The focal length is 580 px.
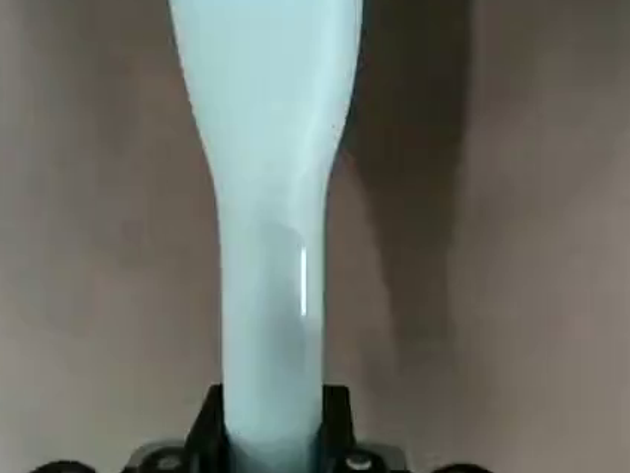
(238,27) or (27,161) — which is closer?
(238,27)

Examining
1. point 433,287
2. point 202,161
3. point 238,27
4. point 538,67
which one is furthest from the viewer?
point 433,287

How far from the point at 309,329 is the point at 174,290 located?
117 millimetres

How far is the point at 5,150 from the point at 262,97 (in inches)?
4.99

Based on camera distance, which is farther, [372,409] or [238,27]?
[372,409]

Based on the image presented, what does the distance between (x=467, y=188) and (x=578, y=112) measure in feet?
0.138

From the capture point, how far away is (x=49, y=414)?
28.2 centimetres

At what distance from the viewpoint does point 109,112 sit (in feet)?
0.610

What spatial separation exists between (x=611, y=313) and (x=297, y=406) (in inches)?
6.18

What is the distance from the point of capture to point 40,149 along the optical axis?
0.195 m

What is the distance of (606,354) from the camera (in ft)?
0.797

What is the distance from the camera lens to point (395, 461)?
0.127 meters

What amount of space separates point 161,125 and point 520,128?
11.6 cm

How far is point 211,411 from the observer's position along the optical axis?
13.3 centimetres

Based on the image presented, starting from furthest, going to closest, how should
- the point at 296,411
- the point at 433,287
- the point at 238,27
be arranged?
the point at 433,287 > the point at 296,411 > the point at 238,27

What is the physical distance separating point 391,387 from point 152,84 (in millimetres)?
165

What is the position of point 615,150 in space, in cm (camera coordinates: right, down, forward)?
(9.8, -2.8, 18.8)

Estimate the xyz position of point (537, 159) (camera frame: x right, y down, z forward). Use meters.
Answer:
(0.074, -0.025, 0.191)

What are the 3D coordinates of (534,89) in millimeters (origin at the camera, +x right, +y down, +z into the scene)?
(68, -45, 177)

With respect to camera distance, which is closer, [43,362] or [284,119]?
[284,119]

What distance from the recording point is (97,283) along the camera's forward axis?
23.0 cm

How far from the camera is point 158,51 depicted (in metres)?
0.174

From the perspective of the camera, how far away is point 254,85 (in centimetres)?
11.2
